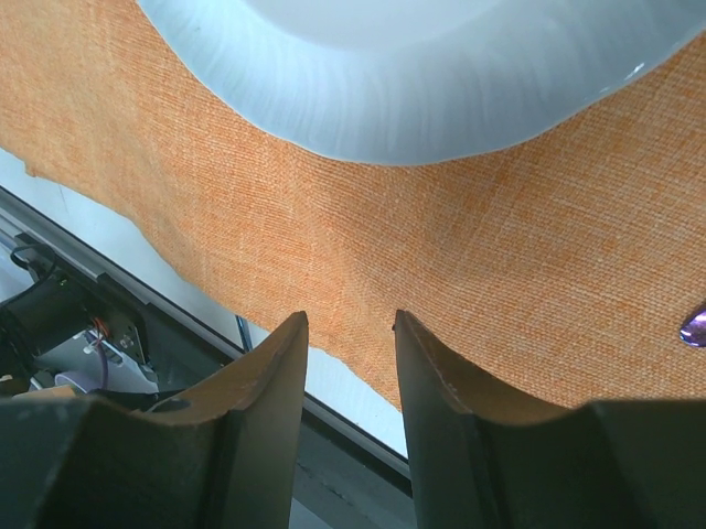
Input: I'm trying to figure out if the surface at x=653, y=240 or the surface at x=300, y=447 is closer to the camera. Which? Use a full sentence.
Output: Between the surface at x=653, y=240 and the surface at x=300, y=447, the lens is nearest to the surface at x=653, y=240.
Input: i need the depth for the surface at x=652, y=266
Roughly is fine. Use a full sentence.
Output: The camera depth at the surface at x=652, y=266 is 0.14 m.
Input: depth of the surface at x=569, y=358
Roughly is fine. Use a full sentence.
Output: The surface at x=569, y=358 lies at roughly 0.17 m from the camera.
